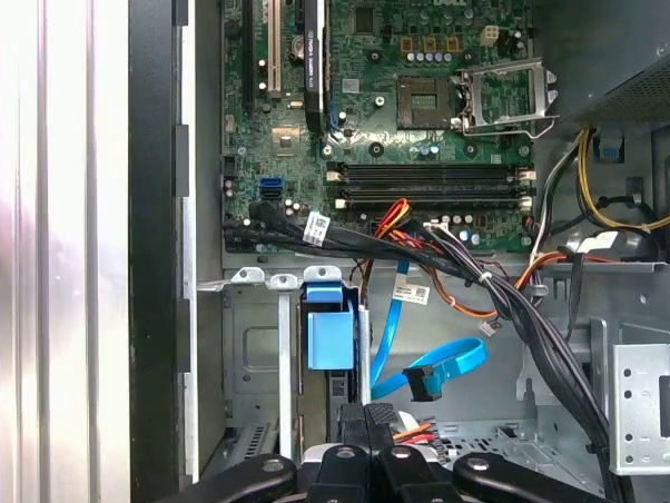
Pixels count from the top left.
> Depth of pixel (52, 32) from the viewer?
I'd estimate 36.1 centimetres.
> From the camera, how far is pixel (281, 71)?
I'd say 33.9 centimetres.
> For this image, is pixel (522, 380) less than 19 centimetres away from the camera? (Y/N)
N
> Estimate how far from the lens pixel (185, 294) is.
Depth: 19.2 centimetres.
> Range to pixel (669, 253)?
The depth is 34.4 centimetres.
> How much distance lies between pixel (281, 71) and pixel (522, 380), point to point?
~28.7 centimetres
